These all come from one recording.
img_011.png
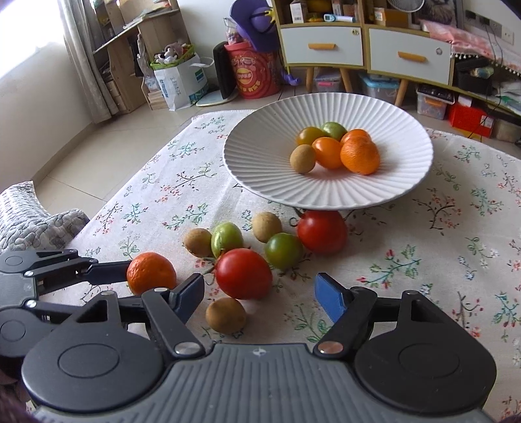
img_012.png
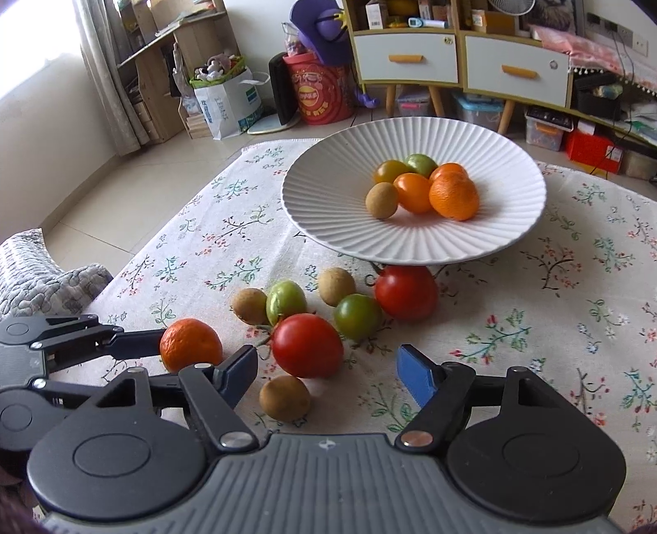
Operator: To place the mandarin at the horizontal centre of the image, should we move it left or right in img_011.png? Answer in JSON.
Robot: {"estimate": "right"}
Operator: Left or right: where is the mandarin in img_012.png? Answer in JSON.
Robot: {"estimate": "left"}
